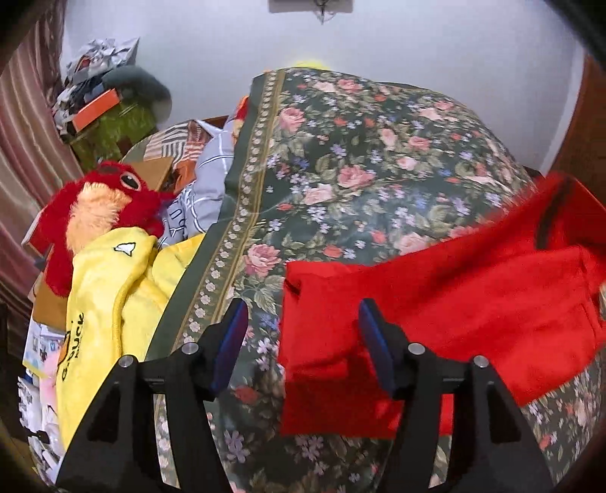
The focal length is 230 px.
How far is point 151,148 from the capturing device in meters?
0.674

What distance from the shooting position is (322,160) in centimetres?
37.7

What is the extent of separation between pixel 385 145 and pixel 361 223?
0.212 meters

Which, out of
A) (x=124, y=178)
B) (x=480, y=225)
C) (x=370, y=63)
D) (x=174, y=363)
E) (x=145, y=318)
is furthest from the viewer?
(x=370, y=63)

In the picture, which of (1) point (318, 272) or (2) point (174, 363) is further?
(1) point (318, 272)

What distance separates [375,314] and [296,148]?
32.4 centimetres

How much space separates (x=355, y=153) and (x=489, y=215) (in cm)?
25.2

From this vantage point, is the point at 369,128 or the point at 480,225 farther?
the point at 369,128

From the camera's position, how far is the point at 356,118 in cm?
39.2

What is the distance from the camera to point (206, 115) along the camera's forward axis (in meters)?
1.211

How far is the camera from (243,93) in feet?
3.646

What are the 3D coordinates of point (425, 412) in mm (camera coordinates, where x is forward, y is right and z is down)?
(46, 34, 47)

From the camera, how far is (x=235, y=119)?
39.9 centimetres

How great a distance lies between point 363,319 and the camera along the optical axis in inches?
4.29

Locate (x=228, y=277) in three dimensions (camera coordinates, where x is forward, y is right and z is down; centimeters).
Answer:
(27.2, -9.1, 3.9)

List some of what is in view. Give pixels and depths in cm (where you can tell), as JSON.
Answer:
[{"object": "yellow blanket", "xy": [110, 296], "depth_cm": 18.1}, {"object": "floral bedspread", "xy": [360, 162], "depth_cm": 39.2}, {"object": "red garment", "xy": [447, 299]}, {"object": "red plush toy", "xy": [94, 204]}]

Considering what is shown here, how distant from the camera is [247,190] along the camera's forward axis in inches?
13.79

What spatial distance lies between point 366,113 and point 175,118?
1.369 m
